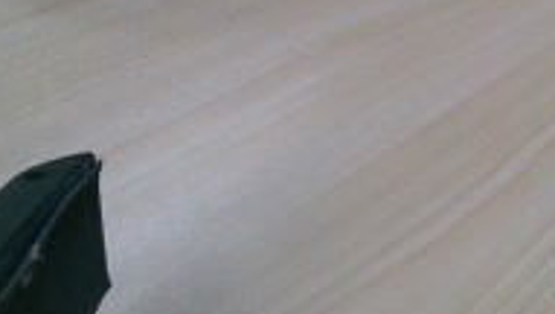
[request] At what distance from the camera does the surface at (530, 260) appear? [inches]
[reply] In camera coordinates, the surface at (530, 260) has a depth of 6.9 in.
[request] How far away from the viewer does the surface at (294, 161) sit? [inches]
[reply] From the lens, the surface at (294, 161) is about 6.7 in away.
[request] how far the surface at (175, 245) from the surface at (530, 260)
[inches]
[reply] Measured in 3D, the distance from the surface at (175, 245) to the surface at (530, 260) is 3.8 in.
